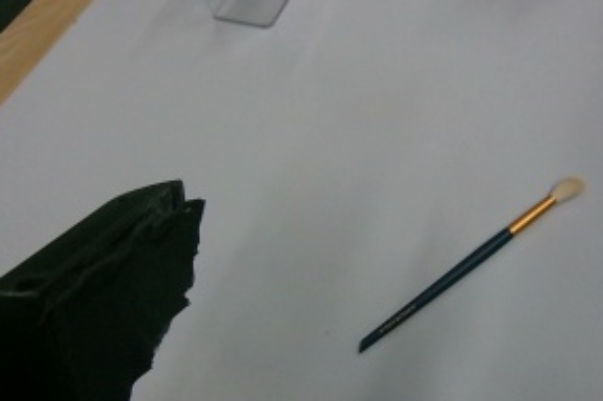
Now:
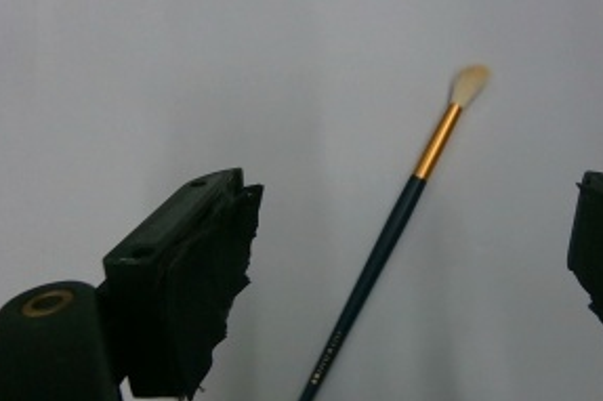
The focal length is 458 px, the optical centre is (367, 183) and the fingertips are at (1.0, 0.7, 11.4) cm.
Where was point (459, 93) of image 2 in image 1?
[558, 191]
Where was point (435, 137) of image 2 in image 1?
[531, 212]
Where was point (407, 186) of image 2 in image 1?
[497, 235]
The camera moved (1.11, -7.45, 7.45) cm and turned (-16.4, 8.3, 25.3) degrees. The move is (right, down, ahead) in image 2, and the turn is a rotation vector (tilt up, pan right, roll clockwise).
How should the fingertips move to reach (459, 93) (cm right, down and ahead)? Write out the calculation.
In image 1: (558, 191)
Lens distortion: small
Without the rotation = (558, 191) rotated by (16.4, -8.3, -25.3) degrees = (451, -7)
Shift in y = -7 - 93 = -100 px
Pixels from centre = -7 - 183 = -190 px
Depth = (focal length * move down - pixels from centre * move ahead) / shift = (458 * (-7.45) - (-190) * 7.45) / (-100) = (-3412.1 - (-1415.5)) / (-100) = -1996.6 / (-100) = 20.0 cm
Right of the camera = (x - centre x) * depth / focal length = (459 - 367) * 20.0 / 458 = 4.0 cm
Down from the camera = (y - centre y) * depth / focal length = (93 - 183) * 20.0 / 458 = -3.9 cm
Offset = (right, down, depth) - fingertips = (4.0, -3.9, 20.0) - (1.0, 0.7, 11.4) = (3.0, -4.6, 8.6) cm
If I closed now, would that point be between the fingertips? no
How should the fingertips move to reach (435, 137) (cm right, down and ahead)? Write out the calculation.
In image 1: (531, 212)
Lens distortion: small
Without the rotation = (531, 212) rotated by (16.4, -8.3, -25.3) degrees = (434, 25)
Shift in y = 25 - 137 = -112 px
Pixels from centre = 25 - 183 = -158 px
Depth = (focal length * move down - pixels from centre * move ahead) / shift = (458 * (-7.45) - (-158) * 7.45) / (-112) = (-3412.1 - (-1177.1)) / (-112) = -2235 / (-112) = 20.0 cm
Right of the camera = (x - centre x) * depth / focal length = (435 - 367) * 20.0 / 458 = 3.0 cm
Down from the camera = (y - centre y) * depth / focal length = (137 - 183) * 20.0 / 458 = -2.0 cm
Offset = (right, down, depth) - fingertips = (3.0, -2.0, 20.0) - (1.0, 0.7, 11.4) = (2.0, -2.7, 8.6) cm
If I closed now, would that point be between the fingertips? no
